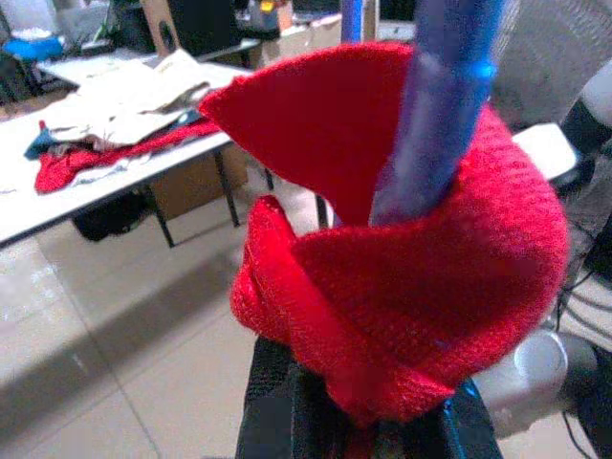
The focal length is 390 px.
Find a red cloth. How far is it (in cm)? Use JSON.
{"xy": [396, 311], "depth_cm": 5.6}
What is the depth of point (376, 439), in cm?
6.6
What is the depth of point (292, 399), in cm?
6.2
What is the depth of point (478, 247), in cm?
5.1
